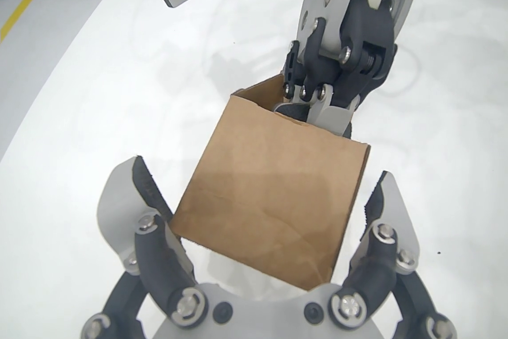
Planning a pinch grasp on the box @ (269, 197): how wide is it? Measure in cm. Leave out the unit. 7.7
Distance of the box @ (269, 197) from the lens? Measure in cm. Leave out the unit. 9.9
